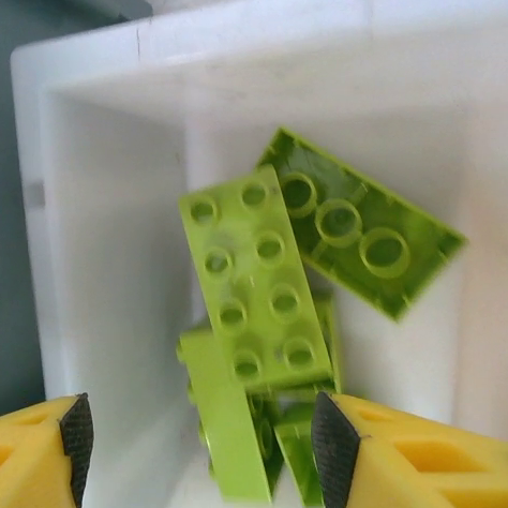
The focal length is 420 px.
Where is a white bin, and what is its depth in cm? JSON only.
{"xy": [262, 64], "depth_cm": 8.9}
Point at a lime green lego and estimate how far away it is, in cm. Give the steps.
Pixel: (372, 241)
Edge pixels: (319, 270), (374, 181)
Apparent span = √((374 − 319)² + (270 − 181)²) = 105 px
Actual span ≈ 3.1 cm
Depth = focal length × actual span ÷ apparent span = 420 × 3.1 ÷ 105 = 12.4 cm
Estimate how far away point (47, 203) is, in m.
0.10
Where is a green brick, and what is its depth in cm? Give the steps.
Pixel: (238, 422)
Edge pixels: (201, 424), (276, 403)
Apparent span = √((276 − 201)² + (424 − 403)²) = 78 px
Actual span ≈ 2.7 cm
Depth = focal length × actual span ÷ apparent span = 420 × 2.7 ÷ 78 = 14.5 cm
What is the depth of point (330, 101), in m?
0.13
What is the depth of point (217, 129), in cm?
16.0
